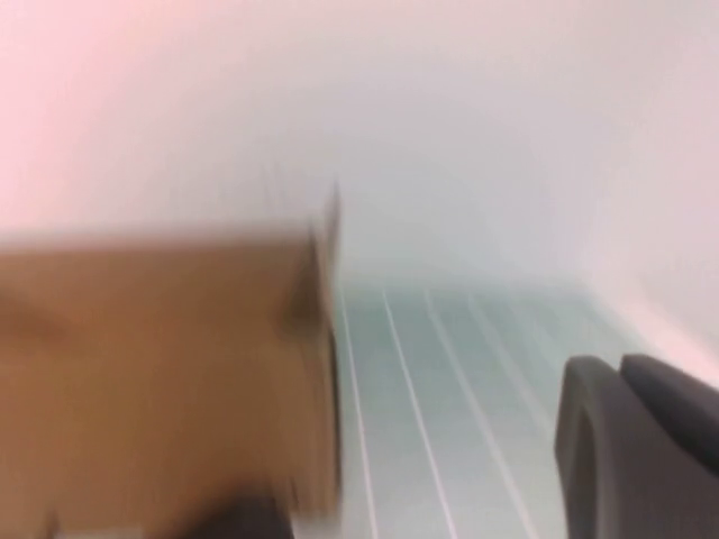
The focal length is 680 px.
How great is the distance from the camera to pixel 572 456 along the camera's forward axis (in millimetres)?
112

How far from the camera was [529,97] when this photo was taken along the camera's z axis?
708 millimetres

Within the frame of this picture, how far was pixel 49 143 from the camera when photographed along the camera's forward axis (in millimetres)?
712

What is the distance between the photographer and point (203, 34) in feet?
2.167

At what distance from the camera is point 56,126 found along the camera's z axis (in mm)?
703

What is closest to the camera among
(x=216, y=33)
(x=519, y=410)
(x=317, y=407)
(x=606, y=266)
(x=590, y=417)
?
(x=590, y=417)

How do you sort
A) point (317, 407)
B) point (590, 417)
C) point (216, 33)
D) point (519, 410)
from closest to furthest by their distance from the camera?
point (590, 417), point (317, 407), point (519, 410), point (216, 33)

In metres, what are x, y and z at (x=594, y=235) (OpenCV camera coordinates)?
(0.270, -0.054, 0.776)

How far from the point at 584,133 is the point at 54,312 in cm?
55.0

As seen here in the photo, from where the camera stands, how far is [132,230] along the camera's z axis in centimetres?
75.6

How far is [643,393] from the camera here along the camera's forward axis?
0.330ft

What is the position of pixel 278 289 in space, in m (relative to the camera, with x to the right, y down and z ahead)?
(-0.068, 0.005, 0.590)

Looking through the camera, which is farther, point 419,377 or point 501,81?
point 501,81

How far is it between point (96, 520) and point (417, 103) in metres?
0.494

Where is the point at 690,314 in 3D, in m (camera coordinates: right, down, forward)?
(0.372, 0.035, 0.768)

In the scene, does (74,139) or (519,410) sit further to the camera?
(74,139)

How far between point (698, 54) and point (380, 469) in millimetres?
531

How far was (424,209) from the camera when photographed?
29.82 inches

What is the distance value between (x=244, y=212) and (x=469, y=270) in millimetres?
263

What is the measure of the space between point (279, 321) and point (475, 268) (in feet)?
0.921

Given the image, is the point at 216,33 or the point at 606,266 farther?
the point at 606,266

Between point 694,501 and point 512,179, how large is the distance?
2.295 ft

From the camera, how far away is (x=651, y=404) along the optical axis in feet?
0.320
